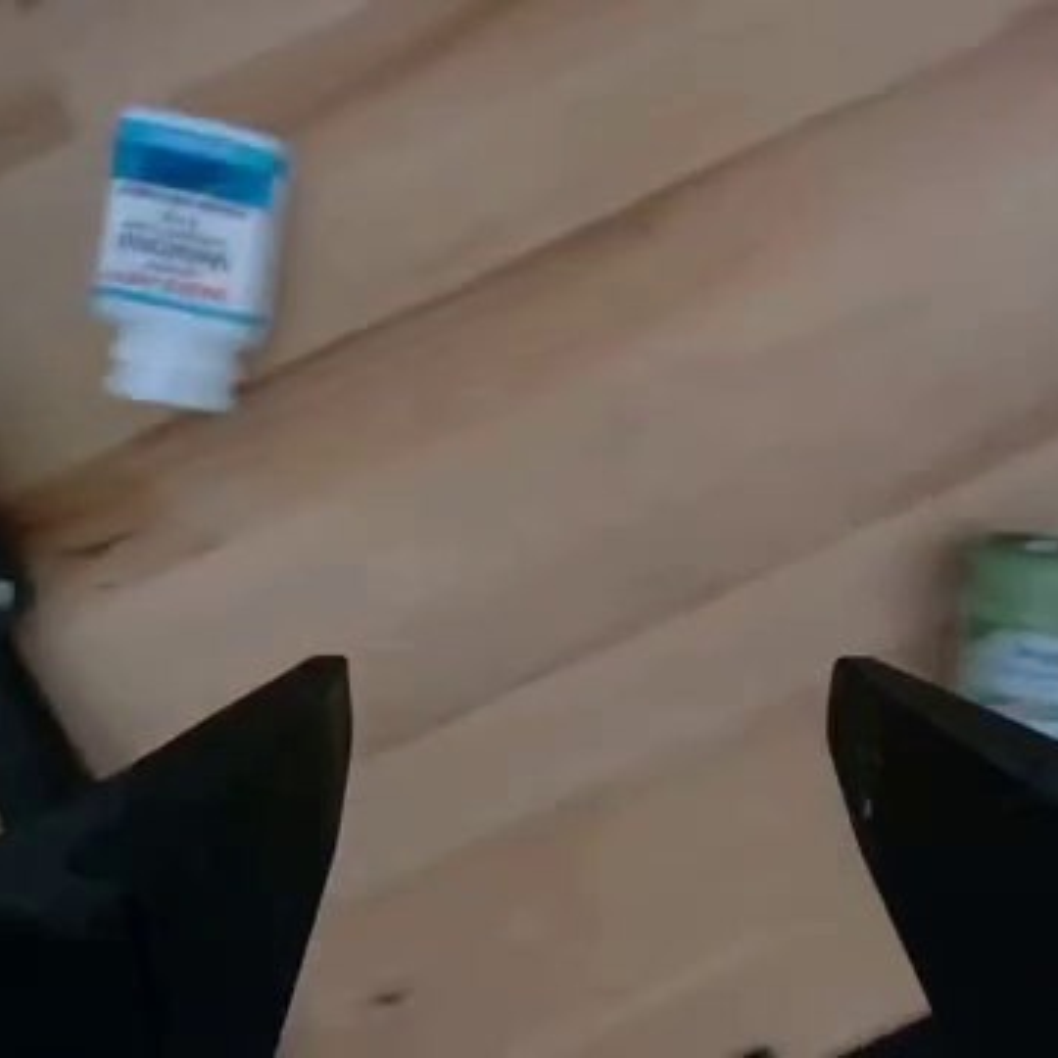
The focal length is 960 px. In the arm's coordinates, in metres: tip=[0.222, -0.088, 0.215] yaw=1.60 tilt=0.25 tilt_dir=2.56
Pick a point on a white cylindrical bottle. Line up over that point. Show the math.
White cylindrical bottle: at (198, 171)
Going straight down, the gripper lands at: (449, 501)
Offset right in the picture ≈ -0.074 m
Offset up in the picture ≈ 0.100 m
Picture right, in the arm's axes = (cos(yaw), sin(yaw)) = (cos(1.60), sin(1.60)) = (-0.029, 1.000)
Picture up, in the arm's axes = (-sin(yaw), cos(yaw)) = (-1.000, -0.029)
Move = offset right × picture right + offset up × picture up = -0.074 × (-0.029, 1.000) + 0.100 × (-1.000, -0.029) = (-0.098, -0.077) m
New position = tip + move = (0.222, -0.088) + (-0.098, -0.077) = (0.124, -0.165) m
Length of the move = √((-0.098)² + (-0.077)²) = 0.125 m
Lined up before moving (within 0.02 m)? 0.125 ≥ 0.02, so no
